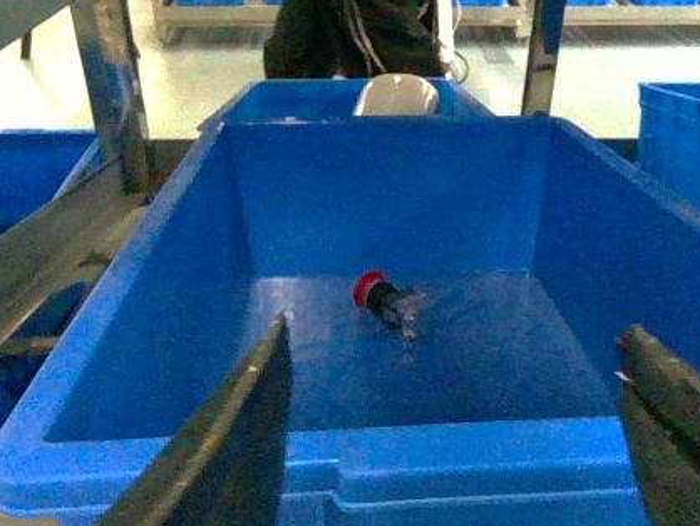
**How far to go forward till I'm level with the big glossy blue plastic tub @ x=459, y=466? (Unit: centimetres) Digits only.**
6.8

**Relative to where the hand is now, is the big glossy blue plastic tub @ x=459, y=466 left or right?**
right

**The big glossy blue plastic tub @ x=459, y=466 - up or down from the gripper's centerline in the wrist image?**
down

